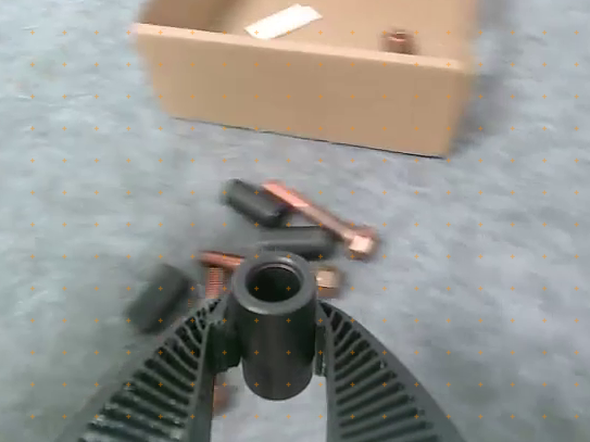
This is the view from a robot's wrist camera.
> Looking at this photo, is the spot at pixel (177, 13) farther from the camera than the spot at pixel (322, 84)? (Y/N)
Y
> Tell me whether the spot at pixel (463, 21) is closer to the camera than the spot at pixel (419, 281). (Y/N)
N
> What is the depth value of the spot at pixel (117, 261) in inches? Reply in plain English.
Along the camera's viewing axis, the spot at pixel (117, 261) is 10.8 inches out.
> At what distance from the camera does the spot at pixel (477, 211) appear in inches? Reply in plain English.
The estimated depth of the spot at pixel (477, 211) from the camera is 10.8 inches.
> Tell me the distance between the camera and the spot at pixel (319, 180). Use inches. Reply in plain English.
The depth of the spot at pixel (319, 180) is 11.6 inches.
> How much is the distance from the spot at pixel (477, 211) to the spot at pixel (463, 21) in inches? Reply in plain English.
Between the spot at pixel (477, 211) and the spot at pixel (463, 21), the distance is 6.7 inches.
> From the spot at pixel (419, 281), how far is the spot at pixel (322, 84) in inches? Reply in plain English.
The real-world distance between the spot at pixel (419, 281) and the spot at pixel (322, 84) is approximately 4.6 inches.
